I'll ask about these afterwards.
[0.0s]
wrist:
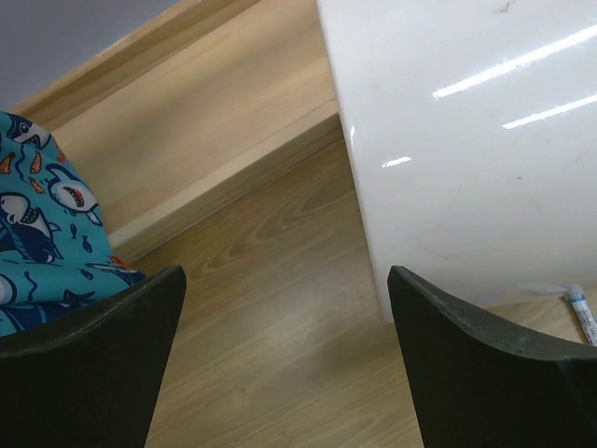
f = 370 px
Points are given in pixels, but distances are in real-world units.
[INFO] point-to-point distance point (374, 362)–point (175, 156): 321 mm
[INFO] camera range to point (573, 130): 132 mm
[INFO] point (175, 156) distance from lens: 437 mm
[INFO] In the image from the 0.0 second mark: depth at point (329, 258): 380 mm
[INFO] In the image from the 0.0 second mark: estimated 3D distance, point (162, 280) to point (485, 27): 150 mm
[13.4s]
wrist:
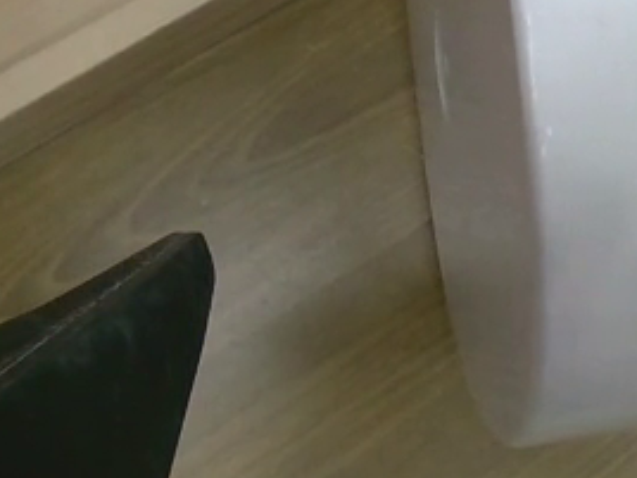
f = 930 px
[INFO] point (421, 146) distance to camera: 406 mm
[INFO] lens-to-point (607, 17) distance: 167 mm
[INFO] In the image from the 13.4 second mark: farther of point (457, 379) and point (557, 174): point (457, 379)
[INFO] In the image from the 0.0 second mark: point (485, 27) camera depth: 135 mm
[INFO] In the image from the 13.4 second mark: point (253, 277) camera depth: 412 mm
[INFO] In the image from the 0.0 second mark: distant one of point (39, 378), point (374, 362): point (374, 362)
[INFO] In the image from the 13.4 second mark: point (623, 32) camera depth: 168 mm
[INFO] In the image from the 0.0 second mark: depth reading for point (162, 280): 128 mm
